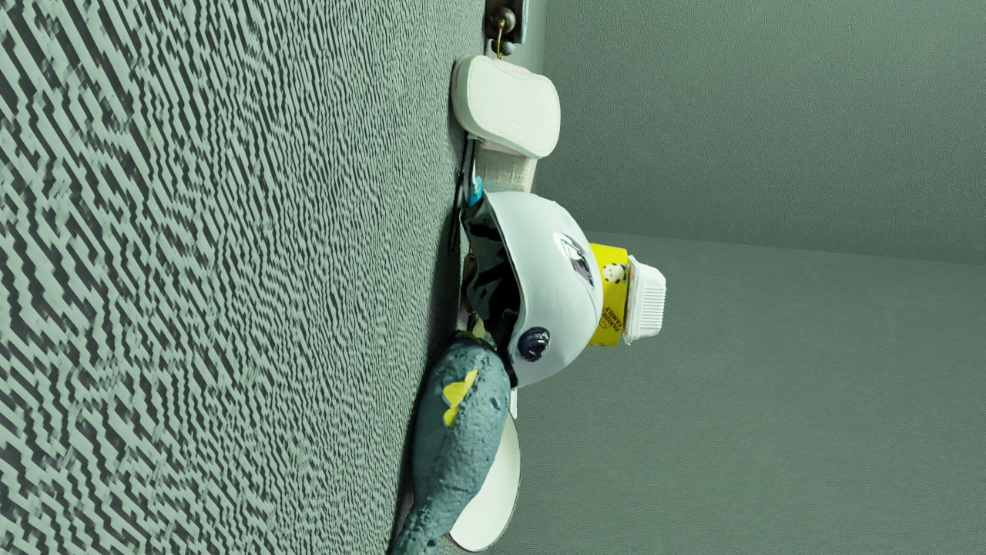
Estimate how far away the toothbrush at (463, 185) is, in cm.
84.6
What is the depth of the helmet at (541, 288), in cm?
86.0
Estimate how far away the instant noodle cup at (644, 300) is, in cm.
124.6
